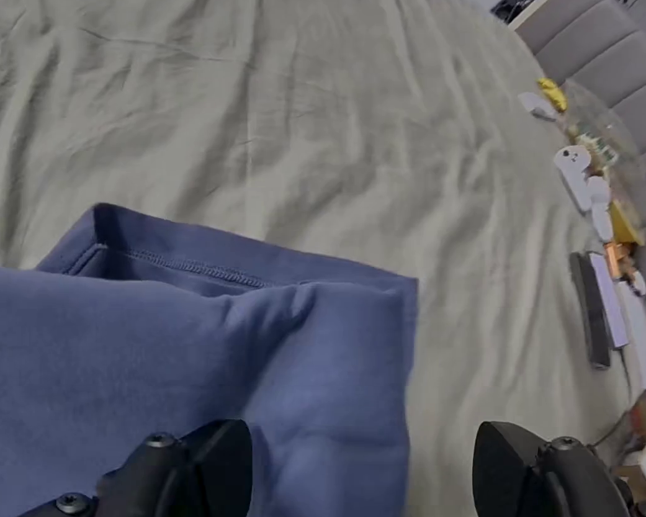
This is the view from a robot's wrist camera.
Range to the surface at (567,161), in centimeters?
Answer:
The surface at (567,161) sits about 52 centimeters away.
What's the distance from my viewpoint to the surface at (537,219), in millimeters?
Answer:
398 millimeters, roughly.
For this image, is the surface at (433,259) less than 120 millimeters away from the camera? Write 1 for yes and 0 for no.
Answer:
0
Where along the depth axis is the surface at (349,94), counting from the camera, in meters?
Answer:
The depth is 0.30 meters.
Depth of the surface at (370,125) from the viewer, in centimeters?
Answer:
It's about 30 centimeters away.
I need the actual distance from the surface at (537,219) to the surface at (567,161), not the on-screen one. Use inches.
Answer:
Around 10 inches, point to point.
